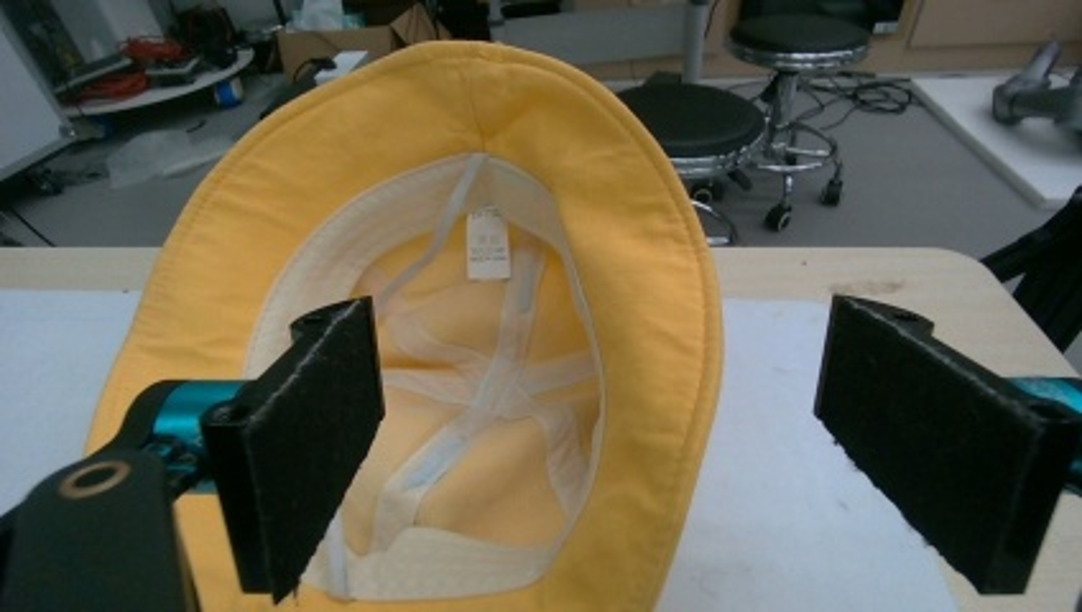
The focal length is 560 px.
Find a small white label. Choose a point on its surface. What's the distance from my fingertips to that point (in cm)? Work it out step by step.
Where the fingertips would meet: at (584, 338), depth ≈ 11.2 cm
Small white label: at (488, 248), depth ≈ 25.0 cm
Ahead = object depth - fingertip depth = 25.0 - 11.2 = 13.8 cm
Right of the fingertips ≈ -3.2 cm
Down from the fingertips ≈ -3.2 cm
Straight-line distance = √(ahead² + right² + down²) = √(13.8² + (-3.2)² + (-3.2)²) = 14.5 cm
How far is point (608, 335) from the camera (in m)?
0.166
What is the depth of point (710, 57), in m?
2.154
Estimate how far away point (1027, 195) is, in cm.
148.3
